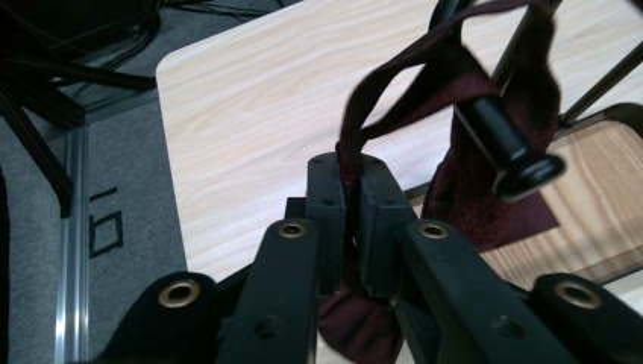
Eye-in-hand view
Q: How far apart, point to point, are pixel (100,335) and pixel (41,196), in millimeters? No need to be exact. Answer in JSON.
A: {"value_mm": 543}
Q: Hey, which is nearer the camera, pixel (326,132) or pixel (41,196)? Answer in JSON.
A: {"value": "pixel (326,132)"}
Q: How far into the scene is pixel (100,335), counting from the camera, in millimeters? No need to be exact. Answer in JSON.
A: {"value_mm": 881}
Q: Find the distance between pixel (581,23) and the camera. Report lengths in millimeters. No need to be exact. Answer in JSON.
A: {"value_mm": 291}
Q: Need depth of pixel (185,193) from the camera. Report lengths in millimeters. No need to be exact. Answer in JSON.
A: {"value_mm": 291}
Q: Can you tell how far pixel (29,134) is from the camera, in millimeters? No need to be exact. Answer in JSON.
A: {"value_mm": 989}
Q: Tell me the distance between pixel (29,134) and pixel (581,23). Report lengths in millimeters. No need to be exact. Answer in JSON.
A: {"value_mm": 1316}
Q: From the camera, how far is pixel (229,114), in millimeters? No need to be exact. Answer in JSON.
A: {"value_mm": 317}
